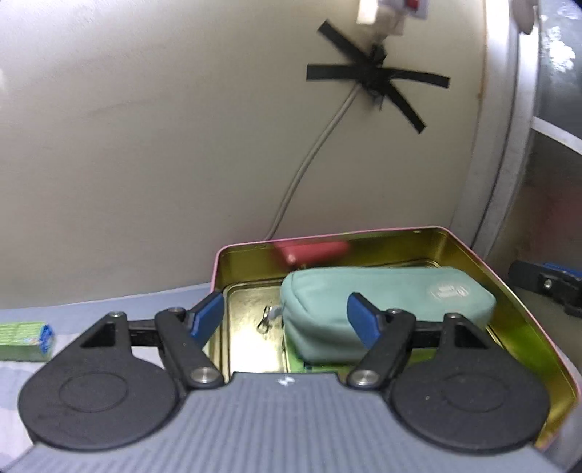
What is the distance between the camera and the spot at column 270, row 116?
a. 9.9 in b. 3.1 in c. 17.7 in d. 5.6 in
a

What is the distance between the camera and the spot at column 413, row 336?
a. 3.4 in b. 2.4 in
a

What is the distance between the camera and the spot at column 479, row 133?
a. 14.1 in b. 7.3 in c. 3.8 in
a

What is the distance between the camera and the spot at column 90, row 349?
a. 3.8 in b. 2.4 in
b

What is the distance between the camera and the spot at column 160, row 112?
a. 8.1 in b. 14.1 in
a

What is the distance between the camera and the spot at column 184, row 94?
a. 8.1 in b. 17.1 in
a

